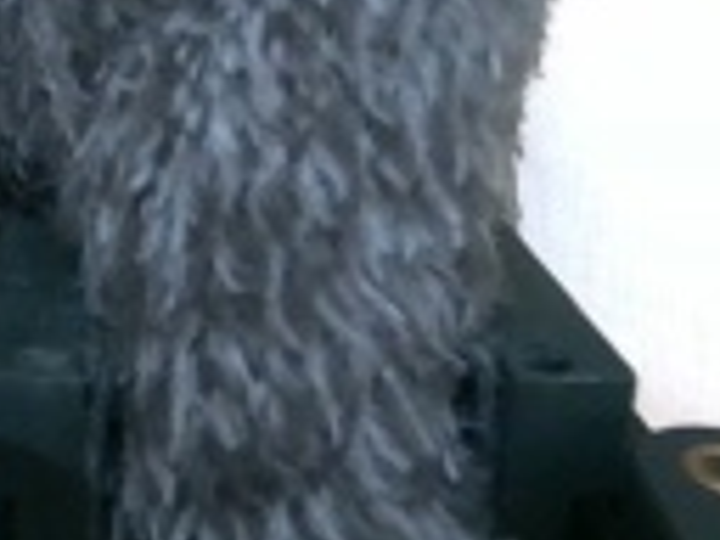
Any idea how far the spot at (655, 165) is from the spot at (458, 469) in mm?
104
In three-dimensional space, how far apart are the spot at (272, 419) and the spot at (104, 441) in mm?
11
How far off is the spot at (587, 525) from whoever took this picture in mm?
79
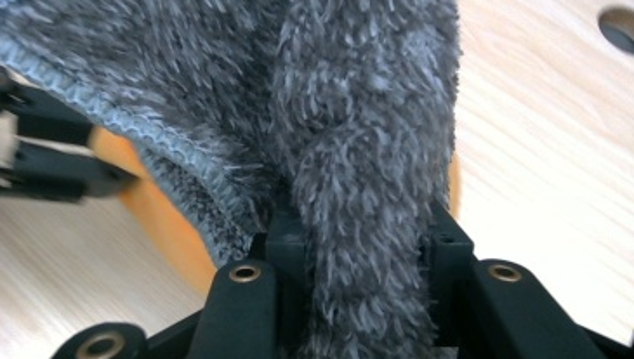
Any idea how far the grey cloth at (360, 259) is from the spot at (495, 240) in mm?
156
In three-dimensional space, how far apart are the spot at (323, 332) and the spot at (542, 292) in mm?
41
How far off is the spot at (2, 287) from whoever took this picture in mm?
166
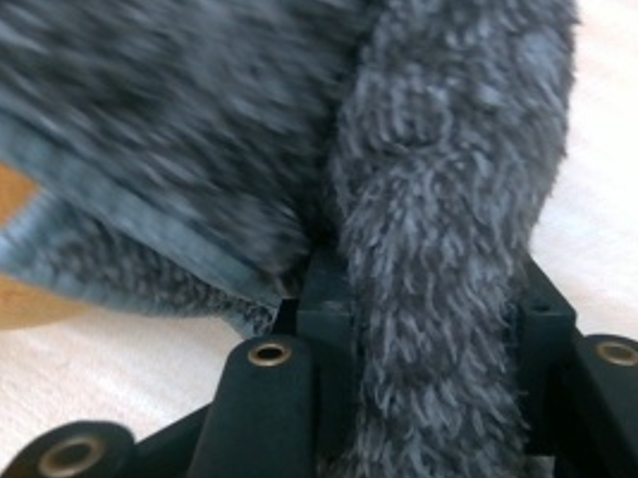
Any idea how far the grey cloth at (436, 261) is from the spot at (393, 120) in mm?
23
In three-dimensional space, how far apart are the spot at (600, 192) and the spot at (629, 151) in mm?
15
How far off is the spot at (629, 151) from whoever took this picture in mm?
129
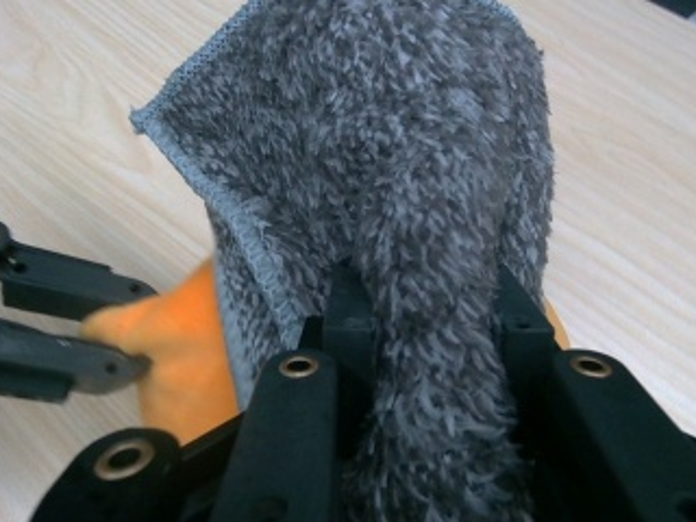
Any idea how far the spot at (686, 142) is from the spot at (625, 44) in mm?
94
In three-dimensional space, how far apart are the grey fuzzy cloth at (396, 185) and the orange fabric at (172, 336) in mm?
60
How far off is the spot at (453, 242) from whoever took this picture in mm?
81
